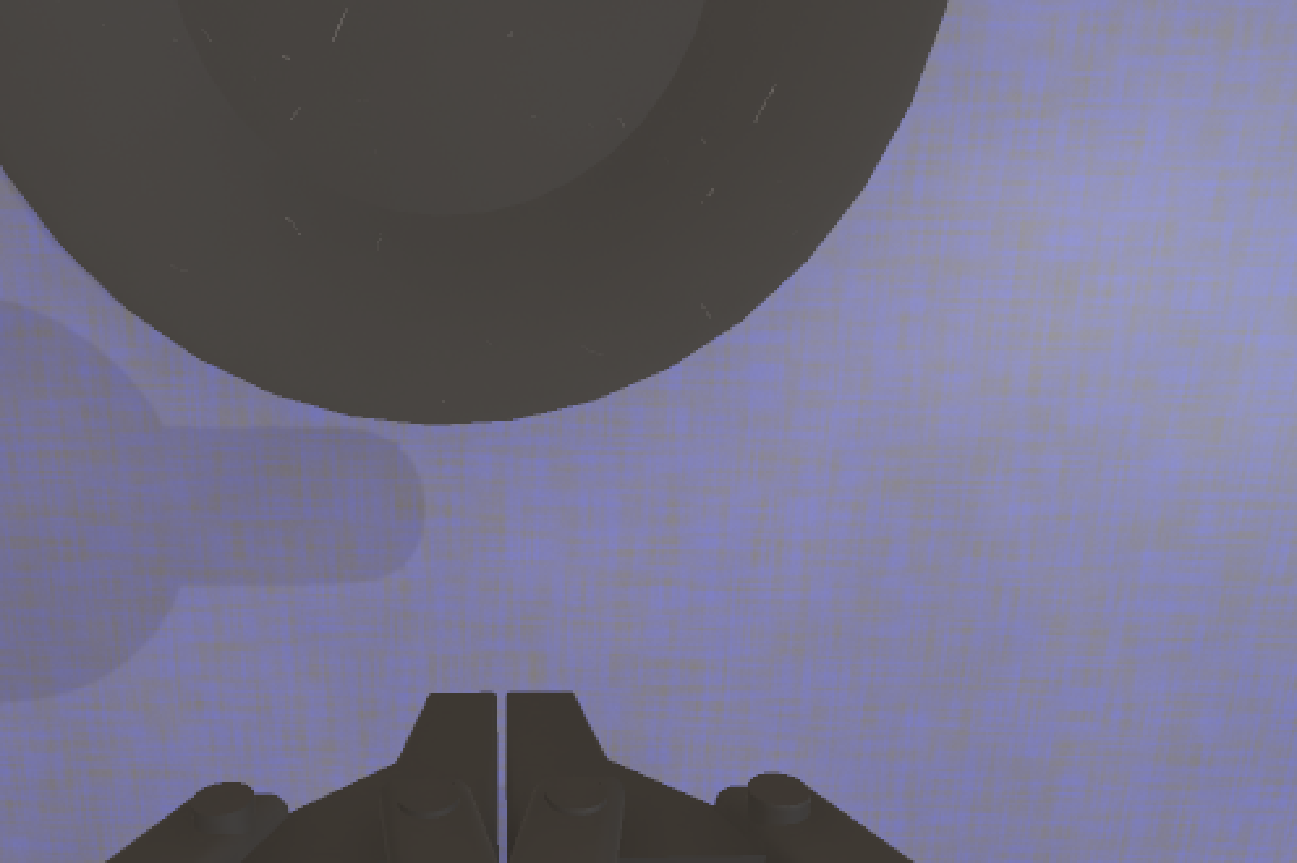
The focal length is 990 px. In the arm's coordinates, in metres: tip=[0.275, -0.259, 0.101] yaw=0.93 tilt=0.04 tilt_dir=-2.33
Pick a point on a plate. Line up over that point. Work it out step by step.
Plate: pixel (437, 105)
Spot straight below the gripper: (522, 502)
Error right in the picture: about -0.015 m
Error up in the picture: about 0.077 m
Picture right, in the arm's axes = (cos(yaw), sin(yaw)) = (cos(0.93), sin(0.93)) = (0.598, 0.802)
Picture up, in the arm's axes = (-sin(yaw), cos(yaw)) = (-0.802, 0.598)
Move = error right * picture right + error up * picture up = -0.015 * (0.598, 0.802) + 0.077 * (-0.802, 0.598) = (-0.071, 0.034) m
Target = tip + move = (0.275, -0.259) + (-0.071, 0.034) = (0.204, -0.225) m
Length of the move = sqrt((-0.071)^2 + 0.034^2) = 0.079 m
Lined up before the move (within 0.02 m)? 0.079 >= 0.02, so no
